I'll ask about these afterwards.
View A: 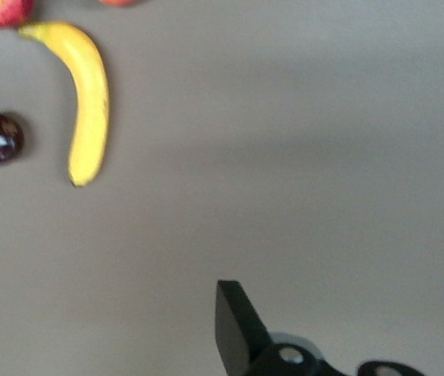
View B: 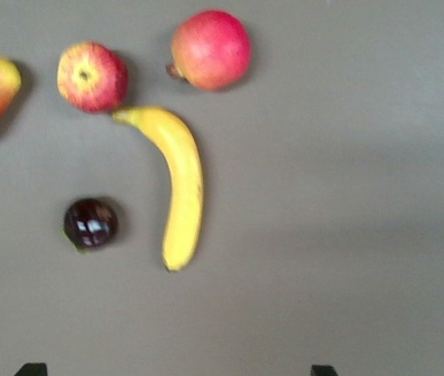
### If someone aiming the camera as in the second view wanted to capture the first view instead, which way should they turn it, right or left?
right

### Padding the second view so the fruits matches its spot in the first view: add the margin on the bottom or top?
bottom

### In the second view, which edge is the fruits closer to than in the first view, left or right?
right

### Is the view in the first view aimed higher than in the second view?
no

